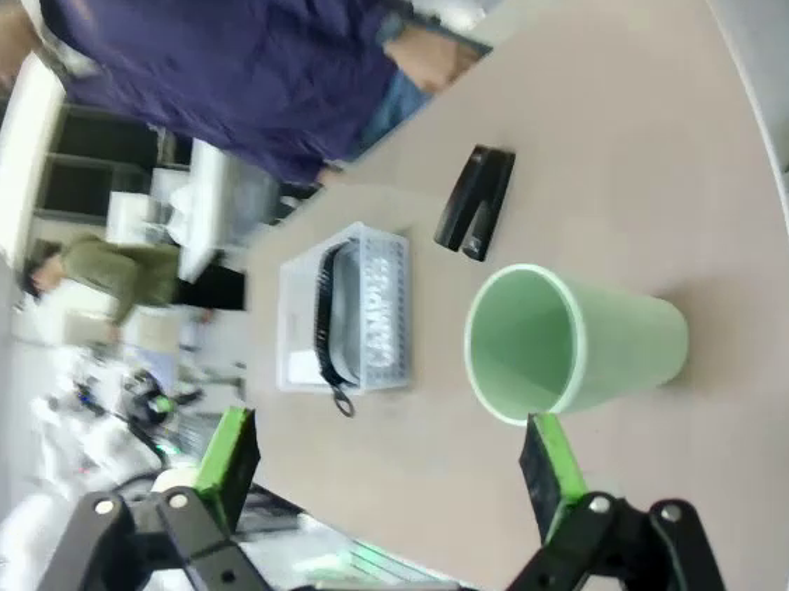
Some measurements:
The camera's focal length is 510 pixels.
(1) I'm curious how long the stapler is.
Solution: about 11.0 centimetres
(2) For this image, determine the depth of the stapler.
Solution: about 49.7 centimetres
